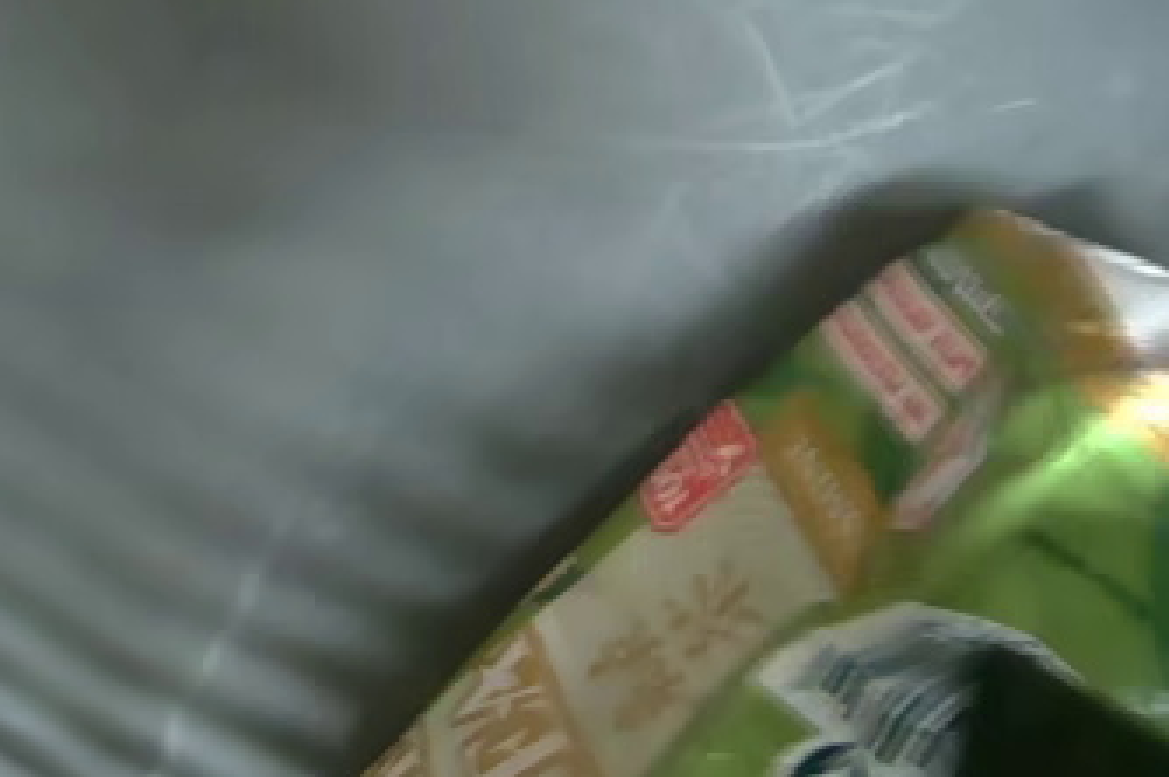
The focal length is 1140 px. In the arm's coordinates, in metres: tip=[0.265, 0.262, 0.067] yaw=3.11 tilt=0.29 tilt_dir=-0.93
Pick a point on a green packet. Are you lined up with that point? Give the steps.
Green packet: at (1062, 463)
Spot straight below the gripper: (497, 490)
Gap right in the image: about 0.047 m
Gap up in the image: about 0.027 m
Image right, in the arm's axes = (cos(yaw), sin(yaw)) = (cos(3.11), sin(3.11)) = (-1.000, 0.032)
Image up, in the arm's axes = (-sin(yaw), cos(yaw)) = (-0.032, -1.000)
Move = gap right * image right + gap up * image up = 0.047 * (-1.000, 0.032) + 0.027 * (-0.032, -1.000) = (-0.048, -0.025) m
Goal = tip + move = (0.265, 0.262) + (-0.048, -0.025) = (0.217, 0.237) m
Distance to move = sqrt((-0.048)^2 + (-0.025)^2) = 0.054 m
Lined up (within 0.02 m)? 0.054 >= 0.02, so no
